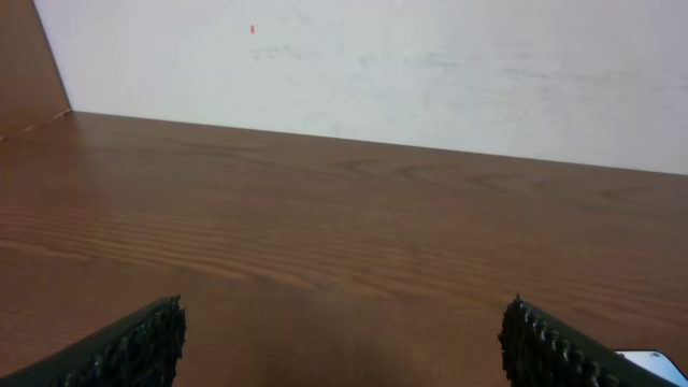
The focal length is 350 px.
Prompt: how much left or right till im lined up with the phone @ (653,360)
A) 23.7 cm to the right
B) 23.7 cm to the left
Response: A

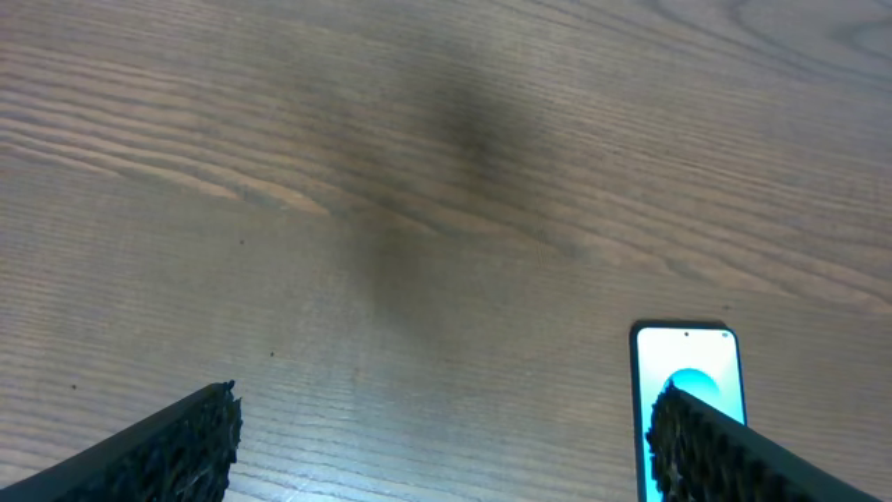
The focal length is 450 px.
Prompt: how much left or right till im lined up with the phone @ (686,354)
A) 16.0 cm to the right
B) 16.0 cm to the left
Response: A

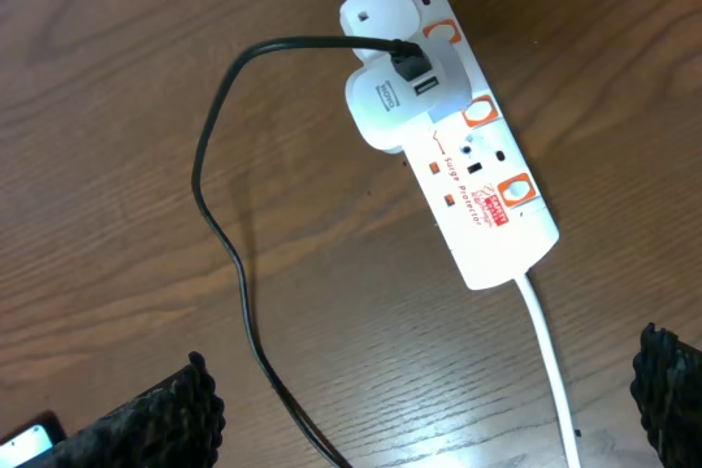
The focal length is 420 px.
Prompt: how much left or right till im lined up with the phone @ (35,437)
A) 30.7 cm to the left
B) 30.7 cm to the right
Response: A

